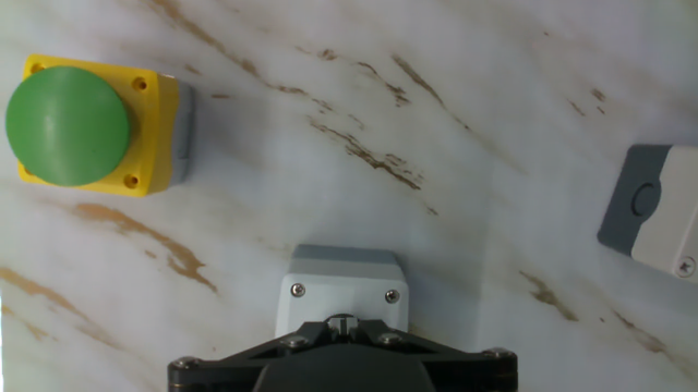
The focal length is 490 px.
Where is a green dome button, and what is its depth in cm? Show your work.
Pixel: (67, 119)
Edges: (67, 66), (67, 185)
Span in pixels = 185 - 66 = 119 px
Actual span: about 5.9 cm
Depth = focal length * actual span / span in pixels = 490 * 5.9 / 119 = 24.3 cm
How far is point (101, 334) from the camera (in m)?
0.35
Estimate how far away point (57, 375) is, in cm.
34.8
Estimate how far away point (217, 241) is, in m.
0.34
